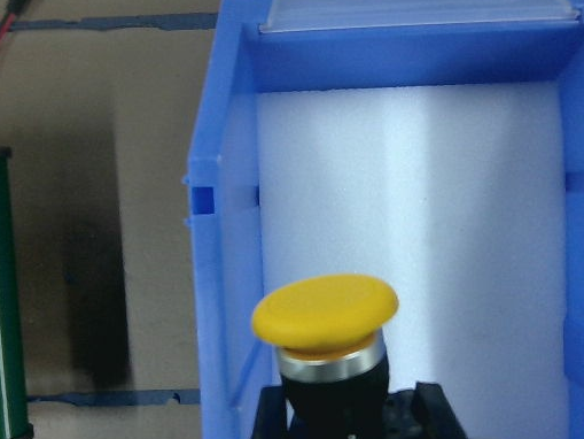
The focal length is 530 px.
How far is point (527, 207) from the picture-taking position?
1.010 feet

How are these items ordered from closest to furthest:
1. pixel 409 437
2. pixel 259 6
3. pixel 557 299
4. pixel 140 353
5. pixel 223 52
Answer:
pixel 409 437 → pixel 223 52 → pixel 259 6 → pixel 557 299 → pixel 140 353

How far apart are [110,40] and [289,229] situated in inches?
6.20

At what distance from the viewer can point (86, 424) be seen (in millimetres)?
340

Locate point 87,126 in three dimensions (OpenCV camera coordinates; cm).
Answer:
(-12.5, -5.6, 33.1)

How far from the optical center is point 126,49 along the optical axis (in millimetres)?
328

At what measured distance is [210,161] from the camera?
0.680 ft

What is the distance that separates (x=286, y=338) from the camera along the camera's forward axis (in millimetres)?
142

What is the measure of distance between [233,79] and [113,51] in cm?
12.5

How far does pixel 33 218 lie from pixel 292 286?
0.235 meters

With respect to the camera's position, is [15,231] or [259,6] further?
[15,231]

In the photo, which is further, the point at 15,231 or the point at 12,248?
the point at 15,231

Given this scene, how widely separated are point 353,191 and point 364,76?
65mm

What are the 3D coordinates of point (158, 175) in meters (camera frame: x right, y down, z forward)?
(-0.081, -0.027, 0.330)

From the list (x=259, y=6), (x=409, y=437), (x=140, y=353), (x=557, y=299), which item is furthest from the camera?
(x=140, y=353)

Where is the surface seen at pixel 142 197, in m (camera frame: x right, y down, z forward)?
(-0.091, -0.014, 0.331)

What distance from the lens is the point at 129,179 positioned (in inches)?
13.05

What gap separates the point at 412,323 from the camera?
0.313 m

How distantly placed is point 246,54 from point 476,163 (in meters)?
0.145

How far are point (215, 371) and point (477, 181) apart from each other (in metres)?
0.190

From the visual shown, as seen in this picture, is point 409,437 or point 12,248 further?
point 12,248

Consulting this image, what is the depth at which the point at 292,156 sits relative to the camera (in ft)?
1.033

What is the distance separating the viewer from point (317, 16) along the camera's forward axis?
0.876 feet
